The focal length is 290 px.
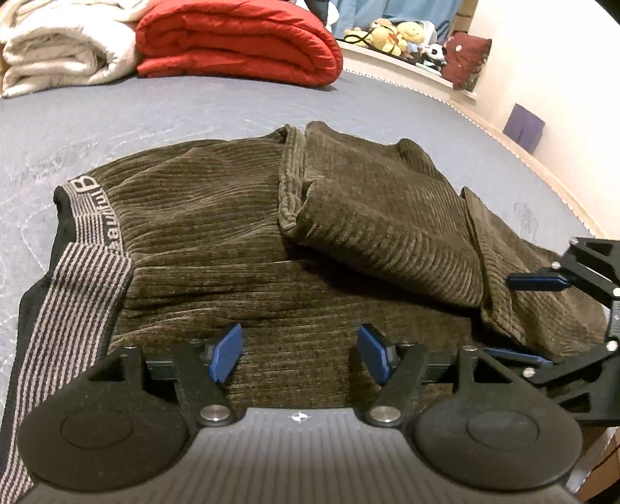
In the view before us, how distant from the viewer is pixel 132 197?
218 millimetres

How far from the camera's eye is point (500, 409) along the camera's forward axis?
2.04 inches

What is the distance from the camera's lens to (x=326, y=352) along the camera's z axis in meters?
0.173

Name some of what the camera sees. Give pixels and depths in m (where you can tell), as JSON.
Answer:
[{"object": "brown corduroy pants", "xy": [217, 233], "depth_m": 0.210}, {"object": "grey-and-black striped waistband", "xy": [70, 299]}, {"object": "bed", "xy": [155, 109], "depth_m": 0.430}, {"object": "red blanket", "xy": [236, 43], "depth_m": 0.606}]

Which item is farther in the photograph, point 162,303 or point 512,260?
point 512,260

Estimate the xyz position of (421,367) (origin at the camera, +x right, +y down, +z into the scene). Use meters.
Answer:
(0.038, 0.035, 0.082)

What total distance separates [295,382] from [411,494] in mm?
127

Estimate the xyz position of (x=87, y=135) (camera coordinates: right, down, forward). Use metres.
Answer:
(-0.332, -0.187, 0.330)

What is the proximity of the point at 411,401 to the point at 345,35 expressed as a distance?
6.303ft

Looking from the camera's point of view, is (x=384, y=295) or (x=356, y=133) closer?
(x=384, y=295)

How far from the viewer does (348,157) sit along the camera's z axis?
33.4 cm

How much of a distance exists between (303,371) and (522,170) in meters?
1.072

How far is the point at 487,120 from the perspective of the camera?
4.331 feet

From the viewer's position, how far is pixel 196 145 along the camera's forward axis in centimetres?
31.1

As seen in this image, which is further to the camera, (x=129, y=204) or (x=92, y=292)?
(x=129, y=204)

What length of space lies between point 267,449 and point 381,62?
1.544 m

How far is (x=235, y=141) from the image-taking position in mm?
338

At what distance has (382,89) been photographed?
101.1cm
